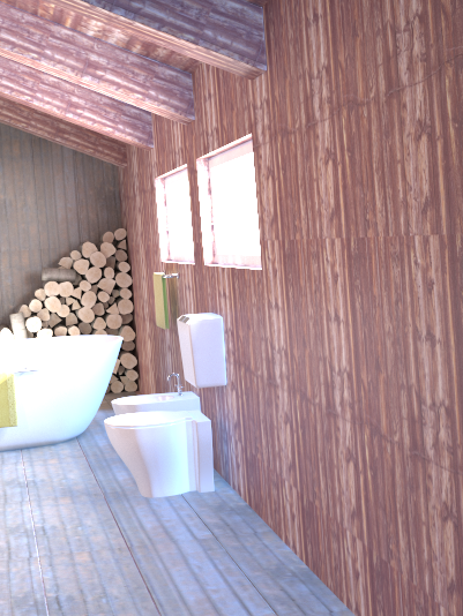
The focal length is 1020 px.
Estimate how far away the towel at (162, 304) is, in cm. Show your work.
Edge pixels: (160, 272), (163, 329)
Physical size ≈ 37.7 cm
Apparent size = sqrt((163 - 160)^2 + (329 - 272)^2) = 57 px
Depth = focal length * physical size / apparent size = 1020 * 37.7 / 57 = 674.6 cm
